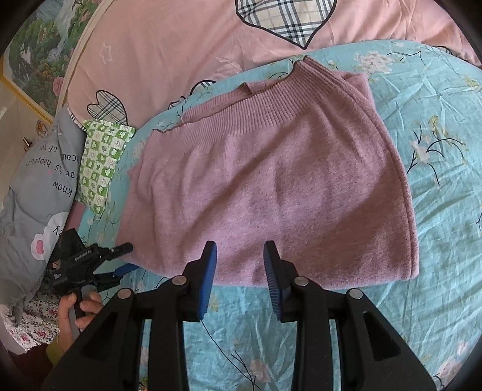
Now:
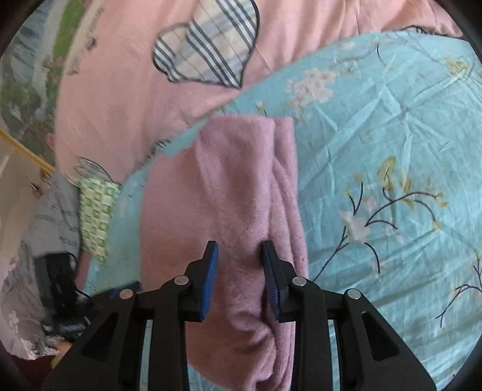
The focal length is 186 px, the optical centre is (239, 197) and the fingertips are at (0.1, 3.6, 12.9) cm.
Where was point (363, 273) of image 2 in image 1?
[429, 185]
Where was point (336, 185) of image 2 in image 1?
[404, 123]
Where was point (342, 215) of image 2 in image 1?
[411, 143]
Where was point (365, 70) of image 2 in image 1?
[412, 63]
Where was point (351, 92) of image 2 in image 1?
[404, 73]
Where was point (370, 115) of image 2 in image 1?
[418, 90]
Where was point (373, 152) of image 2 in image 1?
[424, 110]
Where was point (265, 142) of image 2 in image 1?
[352, 83]
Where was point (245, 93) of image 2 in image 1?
[314, 52]
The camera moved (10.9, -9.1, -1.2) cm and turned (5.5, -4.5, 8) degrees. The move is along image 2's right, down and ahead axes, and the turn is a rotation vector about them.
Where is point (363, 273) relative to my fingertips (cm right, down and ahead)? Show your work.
Same point in image 1: (429, 185)
Lens distortion: too large to triangulate
Estimated depth ≈ 11.1 cm
Right of the camera ≈ 9.7 cm
Down from the camera ≈ 5.9 cm
Offset = (right, down, depth) − fingertips = (9.7, 5.9, 11.1) − (0.1, 3.6, 12.9) = (9.6, 2.3, -1.8) cm
If I closed now, would that point be between the fingertips? no
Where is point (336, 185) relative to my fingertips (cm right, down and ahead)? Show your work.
Same point in image 1: (404, 123)
Lens distortion: too large to triangulate
Estimated depth ≈ 14.5 cm
Right of the camera ≈ 8.5 cm
Down from the camera ≈ -1.1 cm
Offset = (right, down, depth) − fingertips = (8.5, -1.1, 14.5) − (0.1, 3.6, 12.9) = (8.4, -4.7, 1.6) cm
If I closed now, would that point be between the fingertips? no
